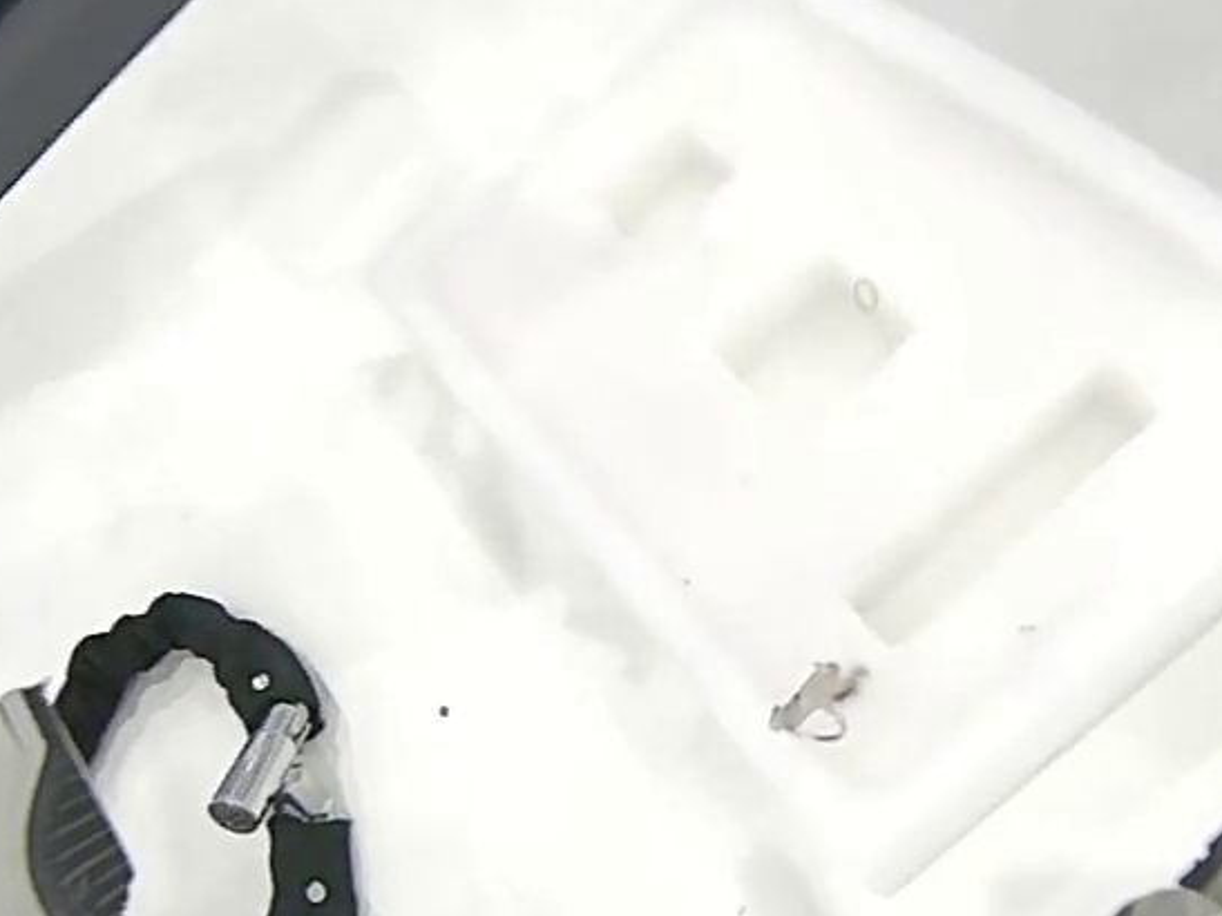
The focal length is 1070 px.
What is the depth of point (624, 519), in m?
0.349
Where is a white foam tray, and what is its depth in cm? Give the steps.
Position in the image: (874, 363)
Endpoints: (611, 581), (1125, 140)
Size in the image = √((1125 − 611)² + (581 − 140)²) = 677 px
Physical size ≈ 20.5 cm
Distance from the camera = focal length × physical size / size in the image = 1070 × 20.5 / 677 = 32.4 cm
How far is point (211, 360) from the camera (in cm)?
50.3
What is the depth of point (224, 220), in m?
0.532
